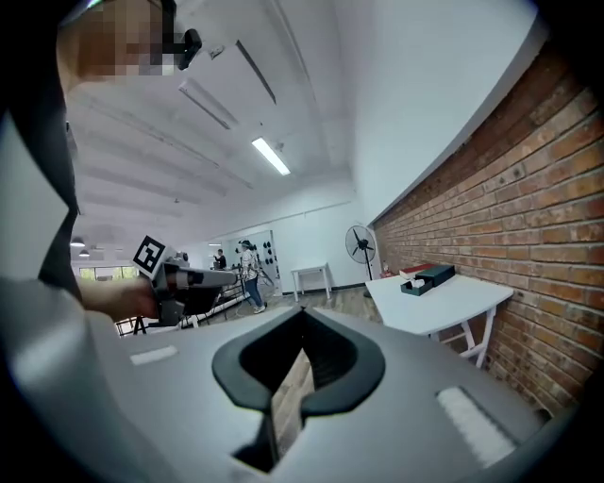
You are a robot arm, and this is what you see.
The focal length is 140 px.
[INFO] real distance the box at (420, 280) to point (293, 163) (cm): 342
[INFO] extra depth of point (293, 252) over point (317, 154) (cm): 86
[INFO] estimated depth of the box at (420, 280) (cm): 71
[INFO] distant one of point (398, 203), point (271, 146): point (271, 146)
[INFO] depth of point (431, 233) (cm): 92
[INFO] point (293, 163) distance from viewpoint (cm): 322
